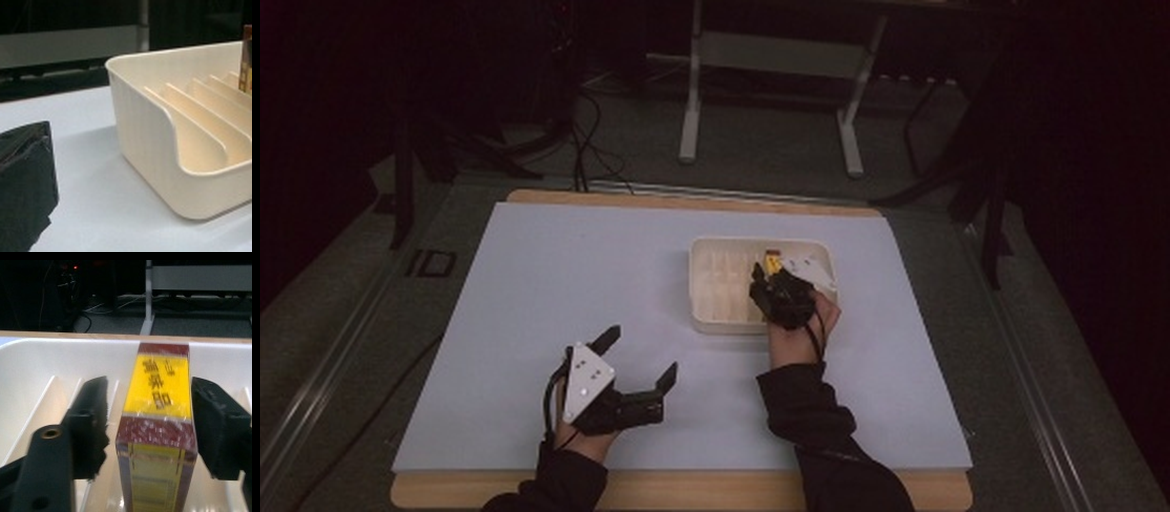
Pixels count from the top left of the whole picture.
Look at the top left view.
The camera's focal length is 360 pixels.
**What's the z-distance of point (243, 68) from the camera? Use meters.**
about 0.323 m

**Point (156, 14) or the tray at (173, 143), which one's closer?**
the tray at (173, 143)

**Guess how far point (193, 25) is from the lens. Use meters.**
about 2.585 m

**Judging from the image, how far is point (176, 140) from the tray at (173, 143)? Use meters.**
about 0.005 m

